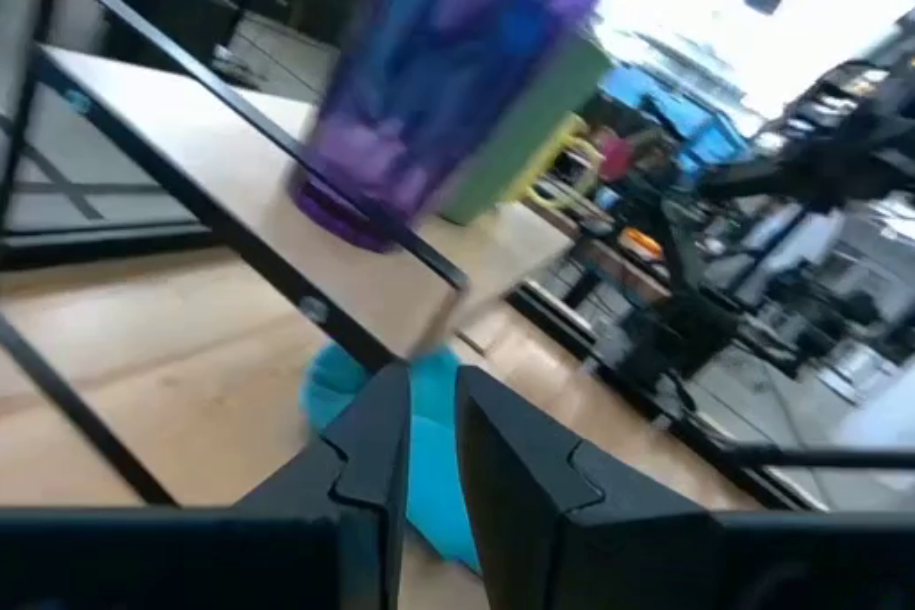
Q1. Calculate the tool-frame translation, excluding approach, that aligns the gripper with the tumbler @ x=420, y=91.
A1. Right by 0.002 m and up by 0.053 m

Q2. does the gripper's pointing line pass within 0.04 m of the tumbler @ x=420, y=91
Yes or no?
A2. No

